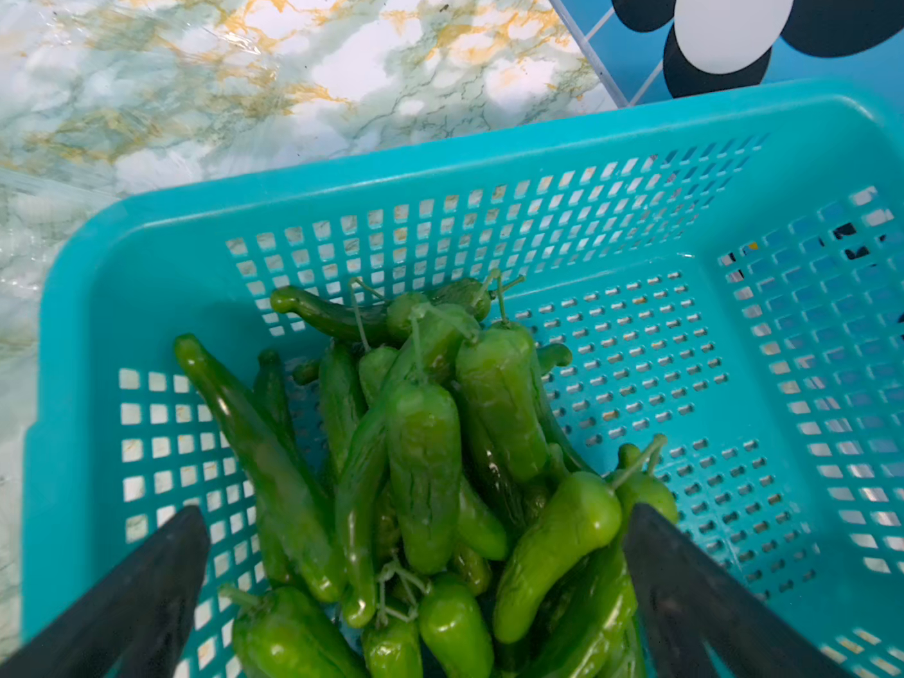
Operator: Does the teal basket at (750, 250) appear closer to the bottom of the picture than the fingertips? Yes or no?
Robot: No.
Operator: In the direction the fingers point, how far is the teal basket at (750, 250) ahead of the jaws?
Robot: Around 6.9 inches to go.
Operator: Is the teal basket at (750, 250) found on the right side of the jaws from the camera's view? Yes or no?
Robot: yes
